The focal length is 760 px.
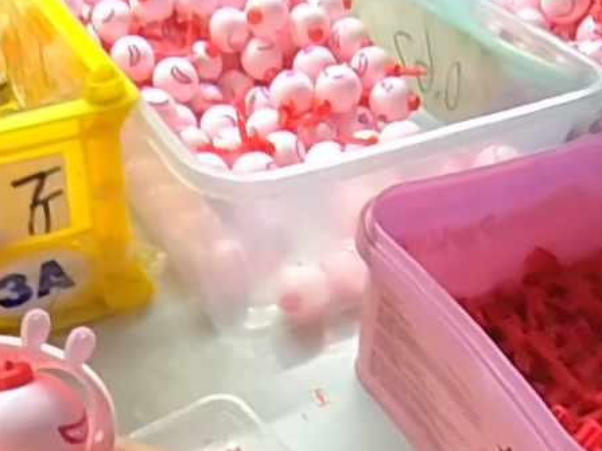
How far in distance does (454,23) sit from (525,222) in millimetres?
180

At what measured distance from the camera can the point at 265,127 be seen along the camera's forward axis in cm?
57.5

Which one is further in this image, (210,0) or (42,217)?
(210,0)

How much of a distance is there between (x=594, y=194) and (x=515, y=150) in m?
0.064

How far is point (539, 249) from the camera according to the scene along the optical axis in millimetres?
475

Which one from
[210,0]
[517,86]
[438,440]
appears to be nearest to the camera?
[438,440]

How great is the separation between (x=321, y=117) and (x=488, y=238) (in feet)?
0.627

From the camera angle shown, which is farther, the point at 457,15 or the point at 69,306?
the point at 457,15

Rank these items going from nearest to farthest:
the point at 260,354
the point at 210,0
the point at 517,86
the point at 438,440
the point at 438,440 < the point at 260,354 < the point at 517,86 < the point at 210,0

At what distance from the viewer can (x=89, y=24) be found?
60.6 cm

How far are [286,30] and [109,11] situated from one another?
0.140 meters

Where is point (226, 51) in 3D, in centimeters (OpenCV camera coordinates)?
(-6.1, -14.1, 62.4)

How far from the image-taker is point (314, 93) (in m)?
0.590

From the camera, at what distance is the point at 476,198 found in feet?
1.405

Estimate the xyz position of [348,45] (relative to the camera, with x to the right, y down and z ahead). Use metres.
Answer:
(0.038, -0.145, 0.625)

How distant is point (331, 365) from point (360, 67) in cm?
26.1

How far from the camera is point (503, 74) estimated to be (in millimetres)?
526

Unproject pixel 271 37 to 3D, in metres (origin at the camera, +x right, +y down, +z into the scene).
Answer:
(-0.025, -0.153, 0.629)

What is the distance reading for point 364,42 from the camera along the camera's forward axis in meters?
0.626

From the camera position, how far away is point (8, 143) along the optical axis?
0.368 m

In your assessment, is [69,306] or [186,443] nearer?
[186,443]

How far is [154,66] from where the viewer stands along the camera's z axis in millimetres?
592

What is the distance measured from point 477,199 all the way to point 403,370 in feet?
0.364
